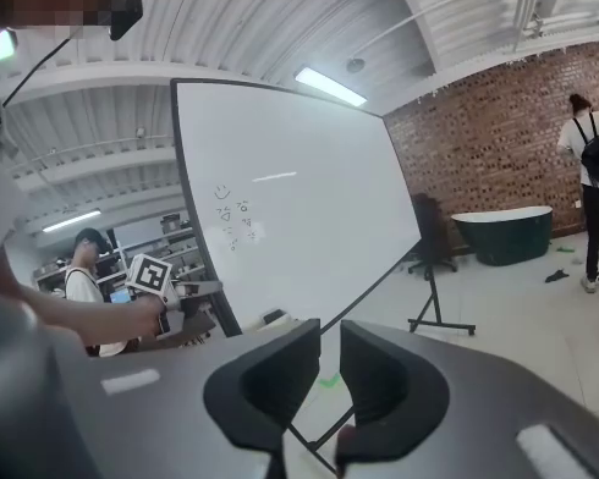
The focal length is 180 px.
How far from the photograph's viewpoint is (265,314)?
1.542ft

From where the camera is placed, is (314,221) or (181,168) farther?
(314,221)

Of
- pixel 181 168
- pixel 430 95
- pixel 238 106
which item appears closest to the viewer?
pixel 181 168

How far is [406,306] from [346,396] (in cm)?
109.2

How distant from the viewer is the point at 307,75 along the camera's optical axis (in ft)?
4.227

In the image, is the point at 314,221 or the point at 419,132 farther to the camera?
the point at 419,132

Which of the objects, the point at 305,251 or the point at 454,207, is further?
the point at 454,207

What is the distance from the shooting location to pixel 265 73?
62.29 inches

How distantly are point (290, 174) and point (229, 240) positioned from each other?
26.9 centimetres

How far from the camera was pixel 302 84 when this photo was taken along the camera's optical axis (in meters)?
1.887

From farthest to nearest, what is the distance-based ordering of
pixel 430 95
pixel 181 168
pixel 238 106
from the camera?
pixel 430 95 > pixel 238 106 > pixel 181 168

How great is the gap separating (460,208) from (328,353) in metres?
2.425

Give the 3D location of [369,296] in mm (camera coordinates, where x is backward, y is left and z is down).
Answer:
(-2164, -870, 730)

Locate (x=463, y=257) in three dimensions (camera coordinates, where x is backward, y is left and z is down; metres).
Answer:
(-1.929, -2.234, 0.268)

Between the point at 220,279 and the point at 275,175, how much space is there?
1.042ft

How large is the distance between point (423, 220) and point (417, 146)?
1076 mm

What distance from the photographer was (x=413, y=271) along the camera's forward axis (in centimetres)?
224.6

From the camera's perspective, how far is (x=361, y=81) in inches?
76.89

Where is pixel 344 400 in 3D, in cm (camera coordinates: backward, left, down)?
(-96.2, -24.7, 105.1)

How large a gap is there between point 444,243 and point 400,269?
752mm

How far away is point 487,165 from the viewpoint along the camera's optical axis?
58.27 inches

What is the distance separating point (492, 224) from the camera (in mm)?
1263

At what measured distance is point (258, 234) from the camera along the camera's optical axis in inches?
19.09
